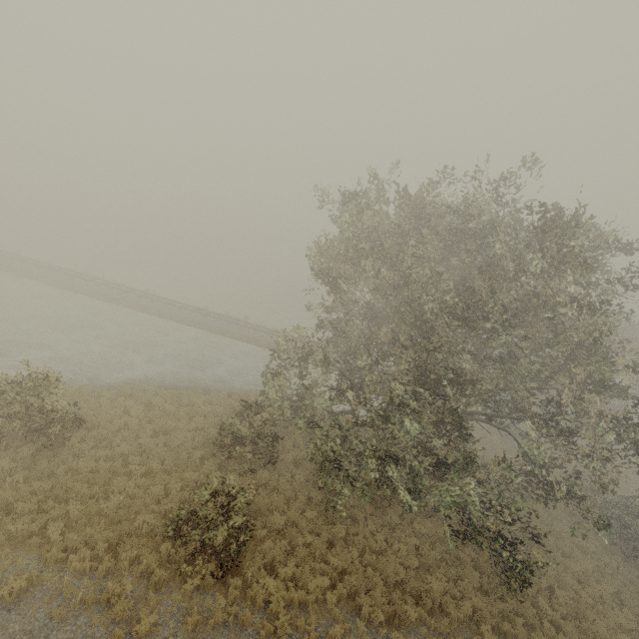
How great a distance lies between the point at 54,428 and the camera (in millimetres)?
12289

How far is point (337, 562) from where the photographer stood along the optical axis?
11.8 metres

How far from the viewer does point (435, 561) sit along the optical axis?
13.7 meters

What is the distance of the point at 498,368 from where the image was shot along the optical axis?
12.6 m

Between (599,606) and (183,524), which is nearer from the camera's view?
(183,524)

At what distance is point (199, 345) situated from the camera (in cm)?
2873

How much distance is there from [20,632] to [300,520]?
8.27 m

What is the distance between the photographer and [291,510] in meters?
13.3

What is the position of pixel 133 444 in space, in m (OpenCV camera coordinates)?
(-8.08, 5.44, 13.87)

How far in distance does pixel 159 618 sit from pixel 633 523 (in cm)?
2400

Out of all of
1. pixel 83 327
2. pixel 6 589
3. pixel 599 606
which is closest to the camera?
pixel 6 589

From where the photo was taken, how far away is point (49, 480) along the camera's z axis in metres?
11.7

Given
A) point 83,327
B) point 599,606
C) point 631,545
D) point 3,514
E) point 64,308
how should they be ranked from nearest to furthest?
1. point 3,514
2. point 599,606
3. point 631,545
4. point 83,327
5. point 64,308

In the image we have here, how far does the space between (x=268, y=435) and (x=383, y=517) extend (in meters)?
6.50

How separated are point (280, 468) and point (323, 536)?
3.98 m

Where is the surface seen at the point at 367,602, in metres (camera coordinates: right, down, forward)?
(1.61, 9.43, 10.64)

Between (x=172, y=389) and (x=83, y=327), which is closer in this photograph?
(x=172, y=389)

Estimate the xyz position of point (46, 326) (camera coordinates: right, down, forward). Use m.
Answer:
(-20.07, 0.55, 23.48)

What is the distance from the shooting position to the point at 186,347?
27422mm

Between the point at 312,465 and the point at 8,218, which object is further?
the point at 8,218

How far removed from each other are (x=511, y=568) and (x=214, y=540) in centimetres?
1018
